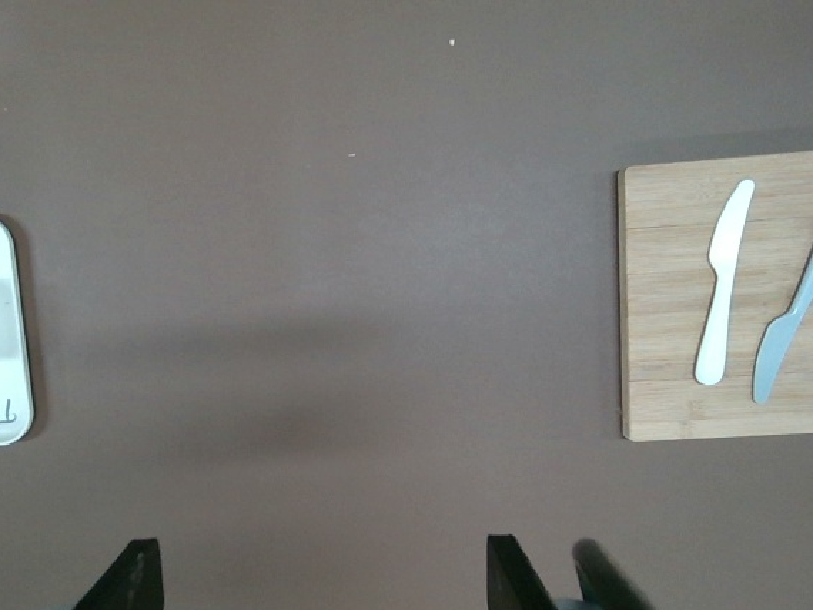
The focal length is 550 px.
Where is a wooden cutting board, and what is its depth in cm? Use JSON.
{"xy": [672, 203], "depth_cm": 45.9}
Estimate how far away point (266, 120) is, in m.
0.486
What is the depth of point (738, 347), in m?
0.468
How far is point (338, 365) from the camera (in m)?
0.506
